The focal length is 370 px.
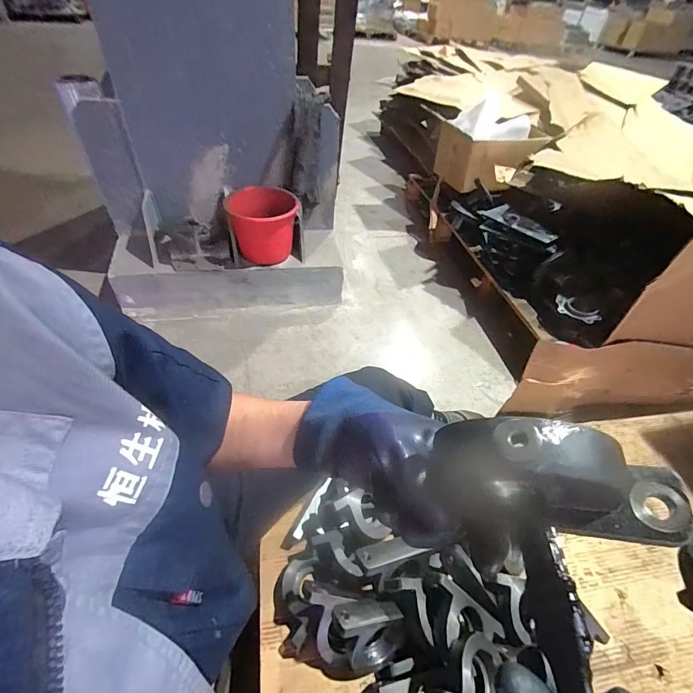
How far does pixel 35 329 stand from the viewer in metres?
0.15

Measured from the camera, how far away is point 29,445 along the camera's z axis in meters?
0.16

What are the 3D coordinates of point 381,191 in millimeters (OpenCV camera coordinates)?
(198, -866, 2086)

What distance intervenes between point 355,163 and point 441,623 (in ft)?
7.86

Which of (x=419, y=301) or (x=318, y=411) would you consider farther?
(x=419, y=301)

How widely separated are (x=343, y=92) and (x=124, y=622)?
69.48 inches

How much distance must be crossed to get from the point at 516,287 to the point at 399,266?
48.5cm

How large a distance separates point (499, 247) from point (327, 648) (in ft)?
3.95

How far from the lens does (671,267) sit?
0.66m

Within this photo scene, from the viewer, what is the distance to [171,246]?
119.0cm

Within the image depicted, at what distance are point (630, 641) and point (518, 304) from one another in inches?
34.86

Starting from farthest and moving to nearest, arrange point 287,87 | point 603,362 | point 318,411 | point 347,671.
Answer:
point 287,87 > point 603,362 > point 347,671 > point 318,411

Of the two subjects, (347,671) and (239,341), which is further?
(239,341)

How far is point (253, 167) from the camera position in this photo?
1178 mm

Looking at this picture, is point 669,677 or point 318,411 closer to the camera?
point 318,411

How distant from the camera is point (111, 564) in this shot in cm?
19.5

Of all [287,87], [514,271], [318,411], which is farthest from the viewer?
[514,271]

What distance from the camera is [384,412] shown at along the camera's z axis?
0.27 metres

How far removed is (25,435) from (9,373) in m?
0.03

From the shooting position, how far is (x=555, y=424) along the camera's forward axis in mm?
173

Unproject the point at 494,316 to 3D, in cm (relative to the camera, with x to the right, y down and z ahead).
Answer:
(53.0, -10.9, 133.8)

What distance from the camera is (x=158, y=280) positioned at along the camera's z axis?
117.1 cm

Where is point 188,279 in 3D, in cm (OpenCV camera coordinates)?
(-50.2, -21.2, 118.8)
